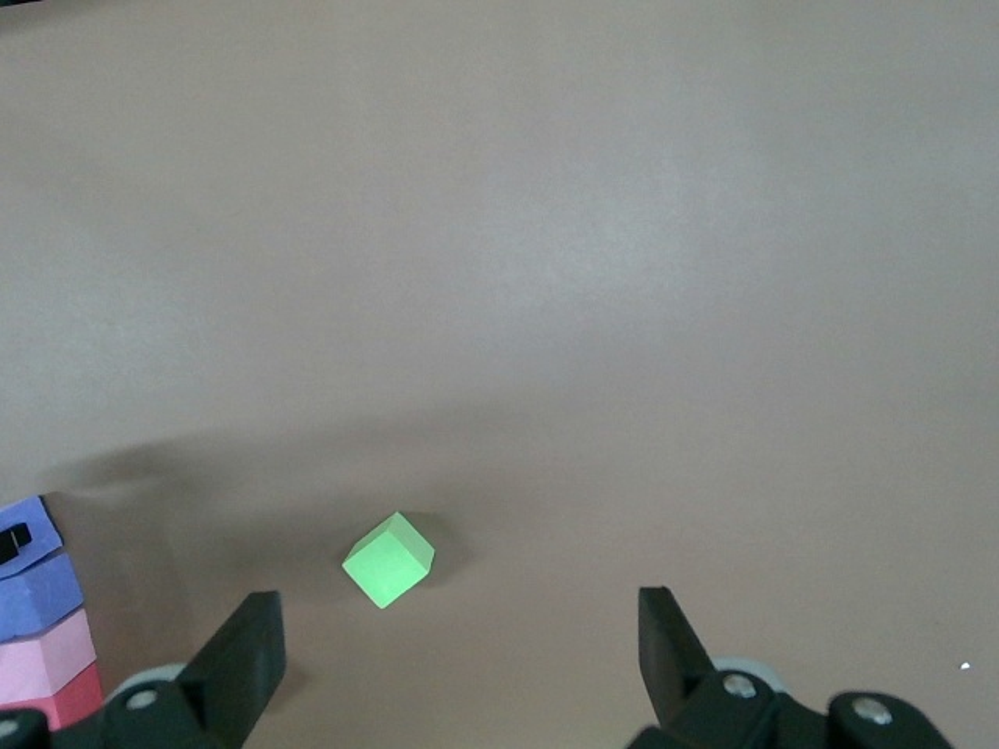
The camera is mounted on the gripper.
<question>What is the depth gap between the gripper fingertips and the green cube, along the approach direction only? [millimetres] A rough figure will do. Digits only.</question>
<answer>400</answer>
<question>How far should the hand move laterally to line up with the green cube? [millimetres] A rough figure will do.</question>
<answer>left: 98</answer>
